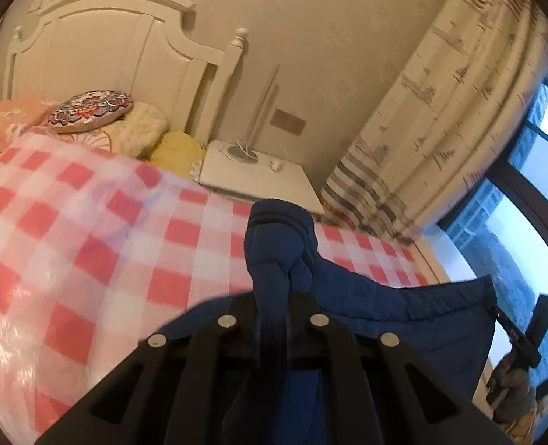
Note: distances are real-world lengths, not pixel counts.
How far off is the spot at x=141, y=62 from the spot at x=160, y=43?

Just about 12.2 cm.

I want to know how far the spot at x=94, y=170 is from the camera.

That's 29.3 cm.

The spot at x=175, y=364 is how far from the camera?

It's about 6.2 cm away.

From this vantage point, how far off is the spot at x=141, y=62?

Somewhere near 69.2 cm.

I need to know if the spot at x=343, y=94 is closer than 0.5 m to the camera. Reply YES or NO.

NO

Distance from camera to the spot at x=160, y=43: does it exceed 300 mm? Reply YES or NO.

YES

